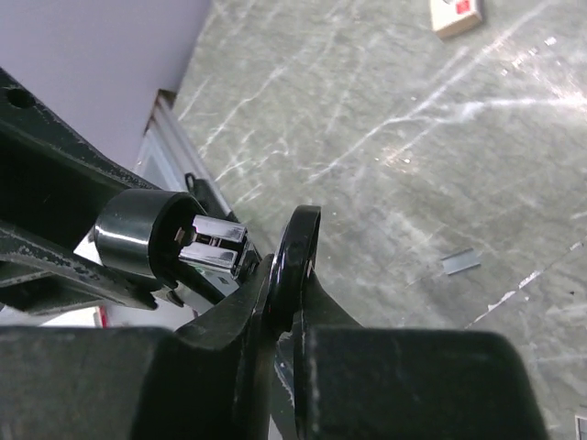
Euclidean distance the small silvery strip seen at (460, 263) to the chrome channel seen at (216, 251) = 22 cm
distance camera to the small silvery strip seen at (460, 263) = 27 cm
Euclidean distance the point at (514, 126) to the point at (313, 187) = 19 cm
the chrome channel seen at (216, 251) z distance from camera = 10 cm
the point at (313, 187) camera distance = 37 cm
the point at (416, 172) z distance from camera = 29 cm
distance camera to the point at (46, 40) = 46 cm
